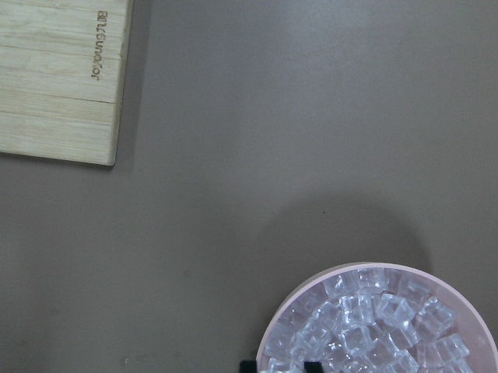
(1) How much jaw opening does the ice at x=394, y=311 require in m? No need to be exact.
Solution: 0.03 m
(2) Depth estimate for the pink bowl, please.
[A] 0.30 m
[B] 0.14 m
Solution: A
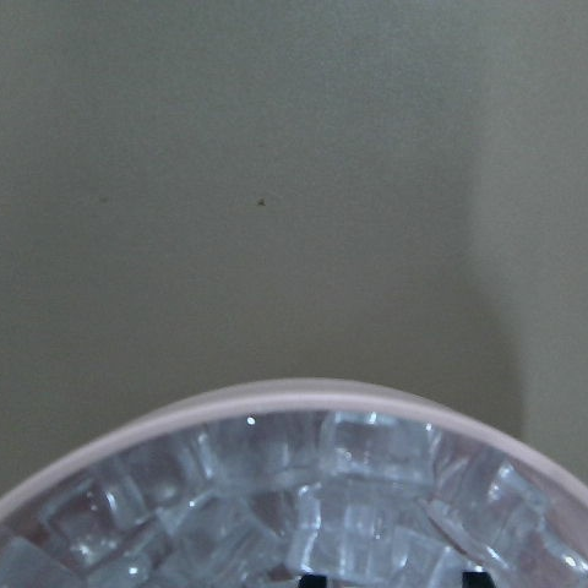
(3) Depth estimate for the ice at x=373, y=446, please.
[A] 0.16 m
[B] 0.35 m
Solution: A
